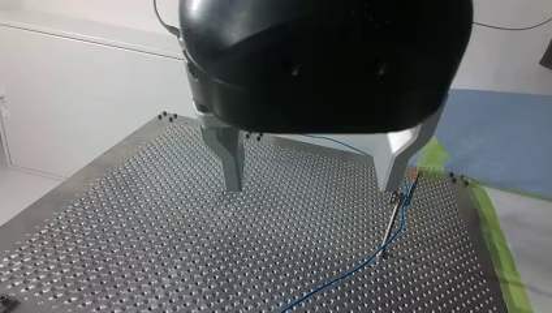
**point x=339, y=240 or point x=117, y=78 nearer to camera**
Point x=339, y=240

